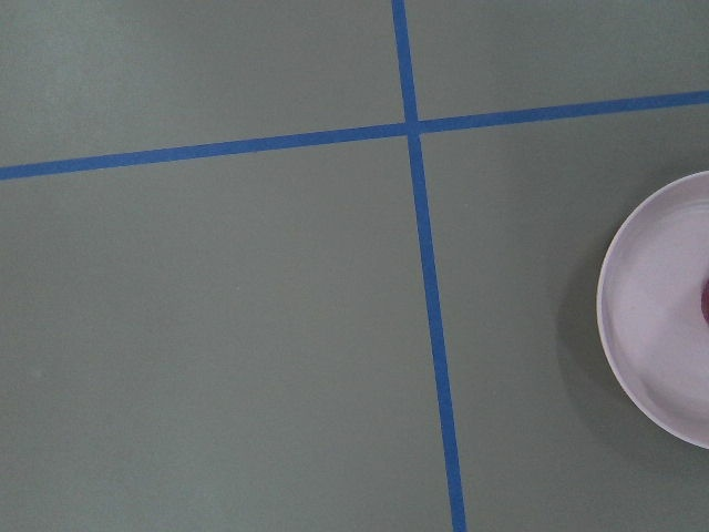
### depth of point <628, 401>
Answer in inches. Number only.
15.1

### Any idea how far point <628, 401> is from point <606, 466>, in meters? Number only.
0.050

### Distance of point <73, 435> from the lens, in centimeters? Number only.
38.8

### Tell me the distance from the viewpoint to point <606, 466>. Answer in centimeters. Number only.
38.1

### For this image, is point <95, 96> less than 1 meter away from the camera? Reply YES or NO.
YES

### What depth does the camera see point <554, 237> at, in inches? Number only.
15.4

